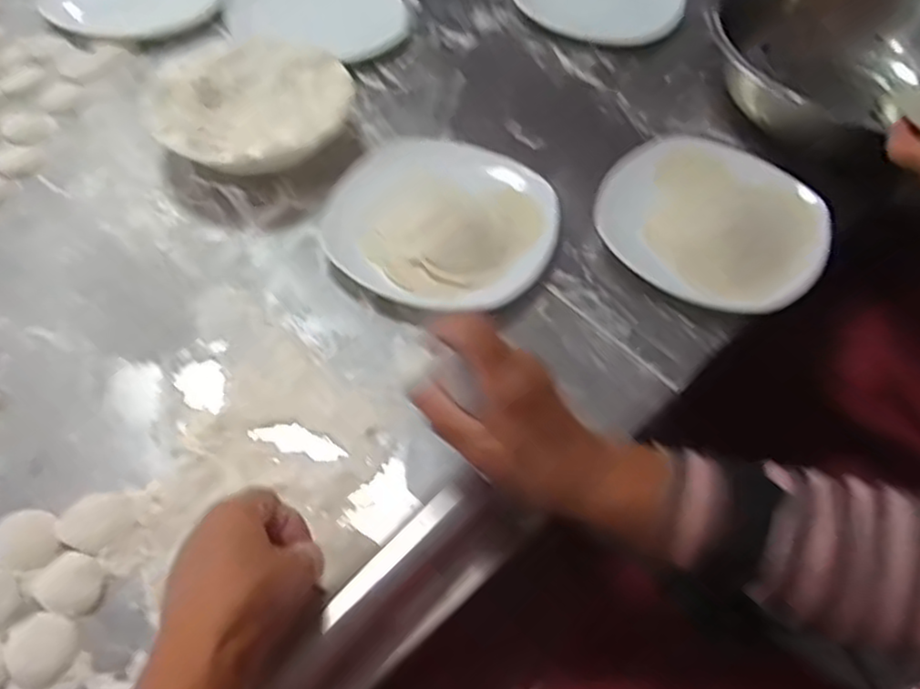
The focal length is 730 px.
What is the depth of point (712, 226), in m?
0.599
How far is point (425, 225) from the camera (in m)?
0.591
